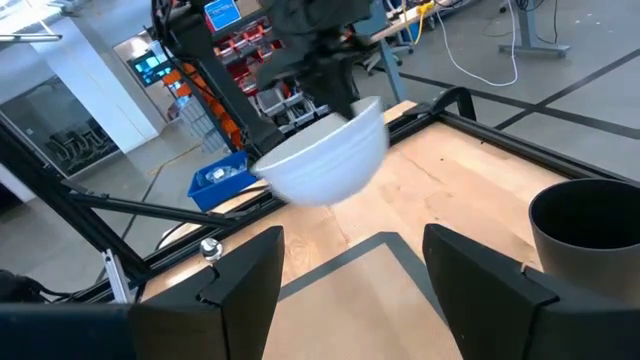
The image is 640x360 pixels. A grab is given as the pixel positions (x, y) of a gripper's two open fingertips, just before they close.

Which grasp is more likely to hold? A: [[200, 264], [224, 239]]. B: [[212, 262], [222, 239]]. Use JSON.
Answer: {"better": "A", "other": "blocked"}

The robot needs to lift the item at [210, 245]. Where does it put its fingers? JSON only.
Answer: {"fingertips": [[194, 266], [230, 238]]}

